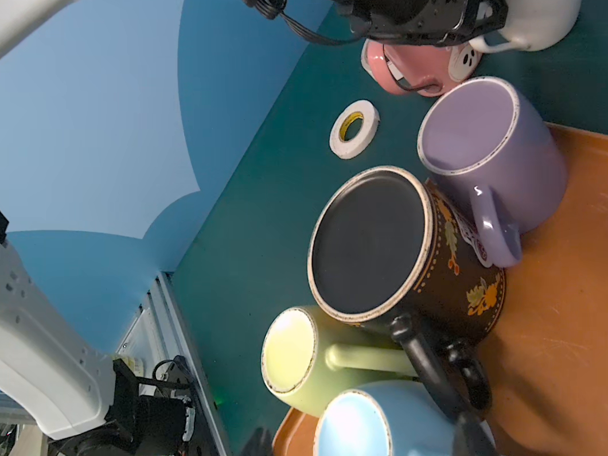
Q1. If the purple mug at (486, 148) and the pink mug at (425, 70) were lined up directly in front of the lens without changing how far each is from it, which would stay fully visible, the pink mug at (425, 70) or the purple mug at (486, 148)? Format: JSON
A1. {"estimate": "the purple mug"}

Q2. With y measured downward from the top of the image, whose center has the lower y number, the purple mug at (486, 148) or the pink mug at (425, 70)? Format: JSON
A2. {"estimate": "the pink mug"}

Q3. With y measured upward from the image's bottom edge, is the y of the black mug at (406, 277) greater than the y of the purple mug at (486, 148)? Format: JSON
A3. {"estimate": "no"}

